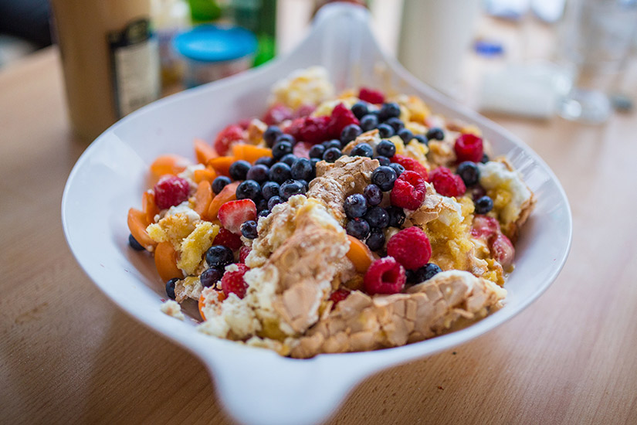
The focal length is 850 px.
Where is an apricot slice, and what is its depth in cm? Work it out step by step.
Position in the image: (167, 262)
Edges: (161, 242), (171, 278)
Apparent span = sqrt((171 - 161)^2 + (278 - 242)^2) = 37 px
True span ≈ 2.0 cm
Distance = focal length * true span / apparent span = 850 * 2.0 / 37 = 45.9 cm
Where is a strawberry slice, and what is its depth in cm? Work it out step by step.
Position in the image: (237, 214)
Edges: (221, 222), (255, 205)
Apparent span = sqrt((255 - 221)^2 + (222 - 205)^2) = 38 px
True span ≈ 2.0 cm
Distance = focal length * true span / apparent span = 850 * 2.0 / 38 = 44.7 cm
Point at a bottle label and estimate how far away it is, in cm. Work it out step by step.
Position in the image: (134, 66)
Edges: (132, 111), (136, 20)
Apparent span = sqrt((136 - 132)^2 + (111 - 20)^2) = 91 px
True span ≈ 6.4 cm
Distance = focal length * true span / apparent span = 850 * 6.4 / 91 = 59.8 cm
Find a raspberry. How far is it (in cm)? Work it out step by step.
Position in the image: (410, 248)
Edges: (389, 239), (430, 256)
Apparent span = sqrt((430 - 389)^2 + (256 - 239)^2) = 44 px
True span ≈ 2.2 cm
Distance = focal length * true span / apparent span = 850 * 2.2 / 44 = 42.5 cm
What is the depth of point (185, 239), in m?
0.448
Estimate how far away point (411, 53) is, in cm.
70.4
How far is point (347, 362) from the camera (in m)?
0.363
